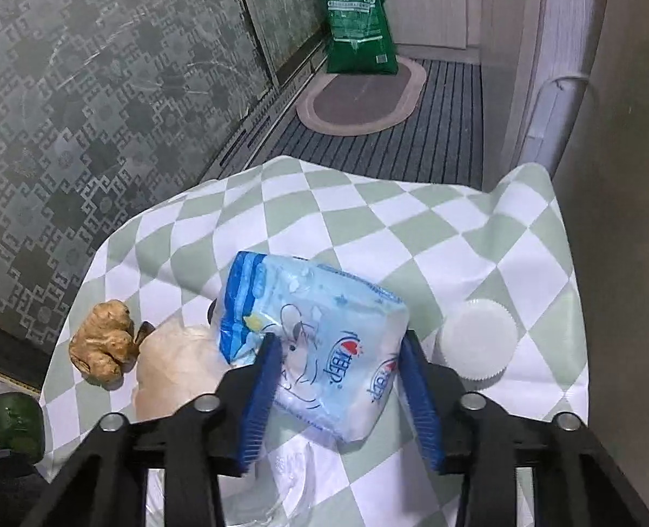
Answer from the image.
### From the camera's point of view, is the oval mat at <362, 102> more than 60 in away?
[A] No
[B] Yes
[A]

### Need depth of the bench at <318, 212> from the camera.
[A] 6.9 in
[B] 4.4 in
[A]

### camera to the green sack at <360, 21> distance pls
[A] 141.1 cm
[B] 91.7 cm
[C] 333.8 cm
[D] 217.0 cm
[B]

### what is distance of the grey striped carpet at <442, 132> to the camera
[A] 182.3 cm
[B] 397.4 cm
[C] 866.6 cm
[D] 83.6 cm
[D]

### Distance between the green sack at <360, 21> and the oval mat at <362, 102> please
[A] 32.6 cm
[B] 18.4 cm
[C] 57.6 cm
[A]

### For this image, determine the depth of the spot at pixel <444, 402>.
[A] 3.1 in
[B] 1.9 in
[A]

